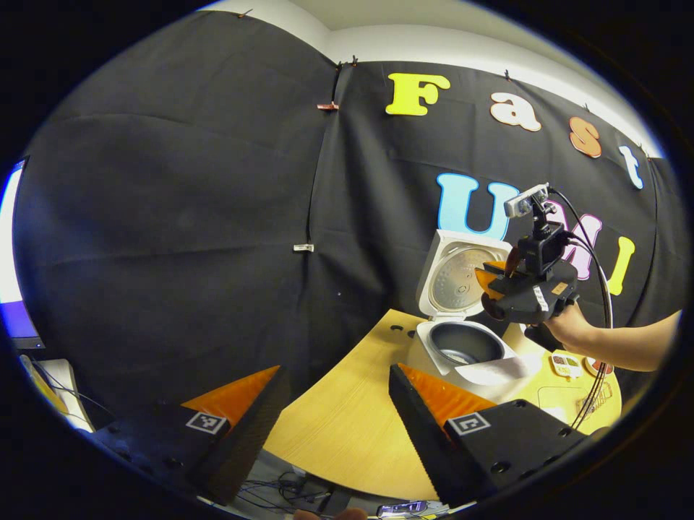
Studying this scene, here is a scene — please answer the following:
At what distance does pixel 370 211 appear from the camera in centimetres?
93.5

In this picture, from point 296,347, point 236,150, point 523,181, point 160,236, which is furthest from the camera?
point 296,347

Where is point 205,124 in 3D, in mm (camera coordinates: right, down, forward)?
(-379, -426, 440)

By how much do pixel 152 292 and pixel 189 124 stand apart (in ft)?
1.672

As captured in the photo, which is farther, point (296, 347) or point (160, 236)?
point (296, 347)

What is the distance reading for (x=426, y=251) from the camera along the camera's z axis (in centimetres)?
88.0

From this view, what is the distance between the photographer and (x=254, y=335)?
784 millimetres

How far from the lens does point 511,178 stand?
2.239 feet

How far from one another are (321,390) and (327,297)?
0.624 metres

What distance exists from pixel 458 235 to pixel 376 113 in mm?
777

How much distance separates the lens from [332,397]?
428 mm

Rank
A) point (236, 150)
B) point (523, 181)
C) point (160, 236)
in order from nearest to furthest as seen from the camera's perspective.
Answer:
point (160, 236) < point (236, 150) < point (523, 181)

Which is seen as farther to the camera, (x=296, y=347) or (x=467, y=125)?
(x=296, y=347)

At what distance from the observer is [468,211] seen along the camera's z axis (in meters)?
0.785

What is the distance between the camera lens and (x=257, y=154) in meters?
0.636

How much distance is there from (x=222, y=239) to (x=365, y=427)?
0.658 metres

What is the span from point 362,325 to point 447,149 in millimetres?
950

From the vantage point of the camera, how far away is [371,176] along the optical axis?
0.900 m

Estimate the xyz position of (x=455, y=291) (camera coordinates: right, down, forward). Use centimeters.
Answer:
(28.1, 9.0, 54.5)

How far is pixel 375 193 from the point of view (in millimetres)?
911

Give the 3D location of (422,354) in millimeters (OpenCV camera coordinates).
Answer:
(172, 239, 461)

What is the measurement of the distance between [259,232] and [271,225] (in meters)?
0.058

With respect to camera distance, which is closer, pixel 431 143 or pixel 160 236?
pixel 160 236
